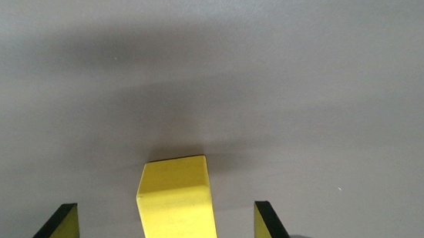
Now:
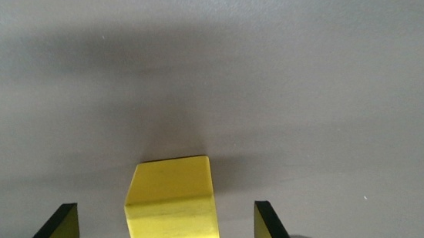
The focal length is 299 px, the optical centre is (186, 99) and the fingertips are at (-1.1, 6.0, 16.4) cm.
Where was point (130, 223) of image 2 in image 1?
[141, 211]
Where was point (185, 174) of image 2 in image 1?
[186, 171]
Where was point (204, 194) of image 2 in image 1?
[202, 188]
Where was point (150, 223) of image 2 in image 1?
[158, 211]
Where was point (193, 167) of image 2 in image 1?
[193, 165]
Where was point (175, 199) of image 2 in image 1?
[178, 191]
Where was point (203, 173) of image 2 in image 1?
[201, 171]
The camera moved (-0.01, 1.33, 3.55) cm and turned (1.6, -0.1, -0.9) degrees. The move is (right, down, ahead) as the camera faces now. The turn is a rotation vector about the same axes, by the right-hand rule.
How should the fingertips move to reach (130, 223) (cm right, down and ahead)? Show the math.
Match in image 1: (141, 211)
Lens distortion: small
Without the rotation = (141, 211) rotated by (-1.6, 0.1, 0.9) degrees = (139, 220)
Parallax in x = 139 - 130 = 9 px, too small to triangulate
Estimated depth ≈ 16.6 cm
Right of the camera = (x - centre x) * depth / focal length = (130 - 186) * 16.6 / 299 = -3.1 cm
Down from the camera = (y - centre y) * depth / focal length = (223 - 99) * 16.6 / 299 = 6.9 cm
Offset = (right, down, depth) - fingertips = (-3.1, 6.9, 16.6) - (-1.1, 6.0, 16.4) = (-2.0, 0.9, 0.2) cm
Would the fingertips close on that exact spot? maybe
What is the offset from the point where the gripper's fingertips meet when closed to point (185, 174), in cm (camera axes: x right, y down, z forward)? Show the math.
Match in image 1: (186, 171)
Lens distortion: small
Without the rotation = (186, 171) rotated by (-1.6, 0.1, 0.9) degrees = (185, 180)
Parallax in y = 180 - 174 = 6 px, too small to triangulate
Estimated depth ≈ 18.4 cm
Right of the camera = (x - centre x) * depth / focal length = (185 - 186) * 18.4 / 299 = -0.1 cm
Down from the camera = (y - centre y) * depth / focal length = (174 - 99) * 18.4 / 299 = 4.6 cm
Offset = (right, down, depth) - fingertips = (-0.1, 4.6, 18.4) - (-1.1, 6.0, 16.4) = (1.0, -1.4, 2.0) cm
Would the fingertips close on that exact spot? no
